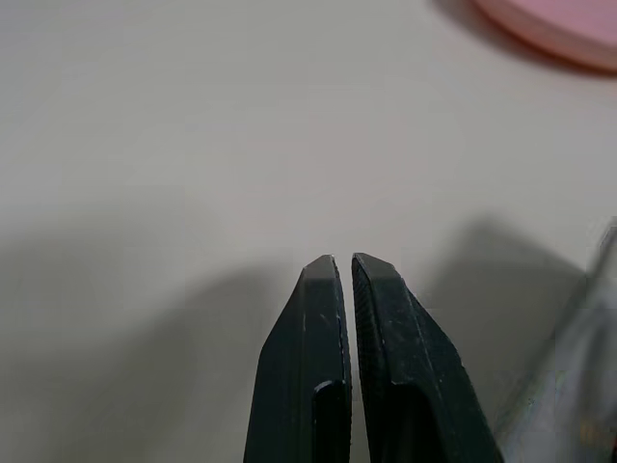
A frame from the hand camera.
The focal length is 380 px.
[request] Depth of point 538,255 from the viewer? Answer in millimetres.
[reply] Point 538,255 lies at roughly 148 mm from the camera.
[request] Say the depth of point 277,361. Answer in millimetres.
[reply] Point 277,361 sits 65 mm from the camera.
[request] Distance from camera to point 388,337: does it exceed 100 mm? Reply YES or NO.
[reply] NO.
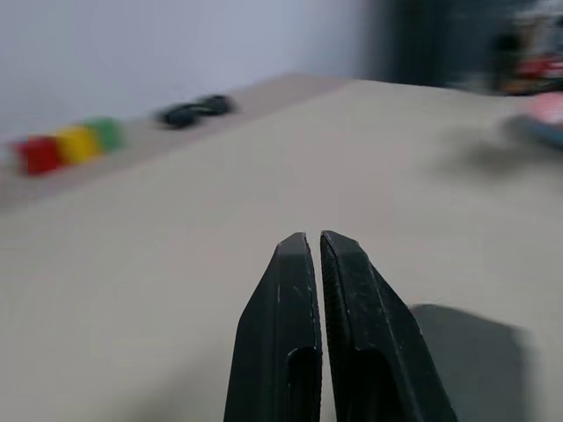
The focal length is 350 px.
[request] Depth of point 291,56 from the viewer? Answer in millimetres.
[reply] Point 291,56 lies at roughly 826 mm from the camera.
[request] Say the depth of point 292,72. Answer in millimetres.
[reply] Point 292,72 sits 842 mm from the camera.
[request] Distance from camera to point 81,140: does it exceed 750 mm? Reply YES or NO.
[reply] NO.
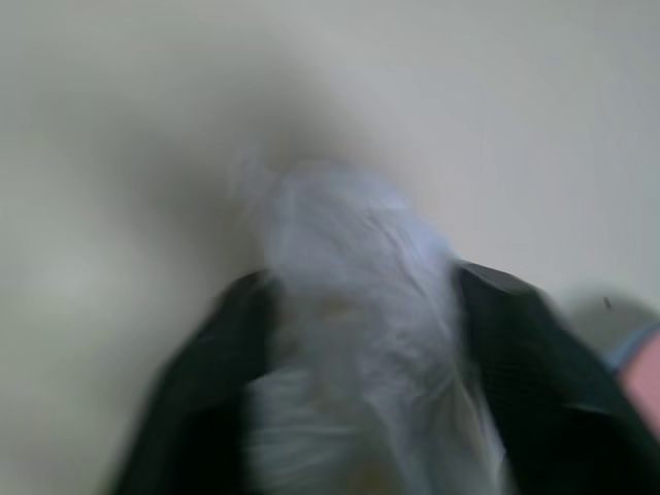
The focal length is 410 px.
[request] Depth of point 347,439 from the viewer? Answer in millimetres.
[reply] Point 347,439 lies at roughly 72 mm from the camera.
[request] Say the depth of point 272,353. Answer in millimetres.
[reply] Point 272,353 sits 77 mm from the camera.
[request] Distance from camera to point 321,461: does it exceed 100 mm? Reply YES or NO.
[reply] NO.
